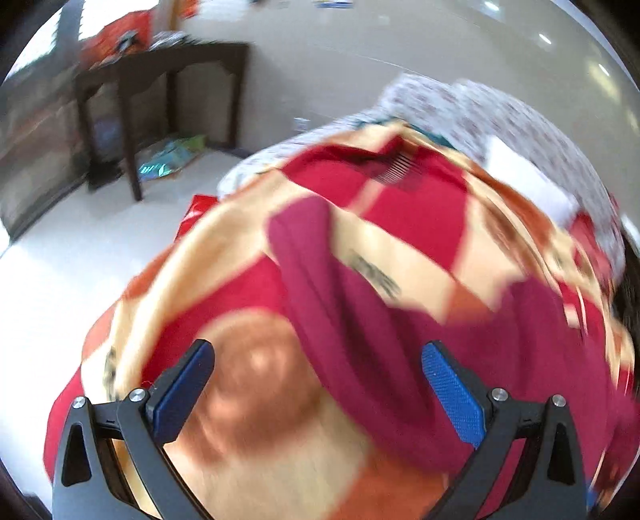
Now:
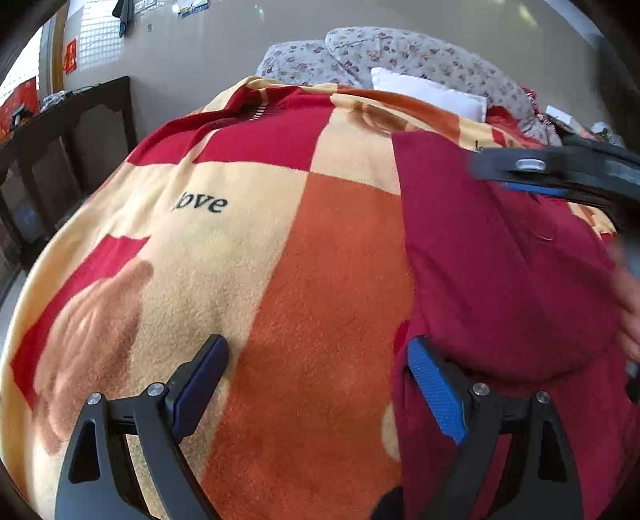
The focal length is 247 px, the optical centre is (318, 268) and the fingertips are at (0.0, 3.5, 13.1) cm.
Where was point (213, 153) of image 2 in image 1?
[378, 215]
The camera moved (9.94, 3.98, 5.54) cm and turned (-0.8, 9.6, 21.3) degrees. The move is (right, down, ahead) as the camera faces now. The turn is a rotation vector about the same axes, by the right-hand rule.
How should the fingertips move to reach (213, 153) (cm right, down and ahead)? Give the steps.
In image 1: (378, 215)
Lens distortion: too large to triangulate
Depth by eye ≈ 20.5 cm
Right of the camera ≈ -10.3 cm
Down from the camera ≈ -11.2 cm
Offset = (right, down, depth) - fingertips = (-10.3, -11.2, 20.5) - (0.0, 3.5, 13.1) = (-10.3, -14.7, 7.4) cm
Between the fingers? no
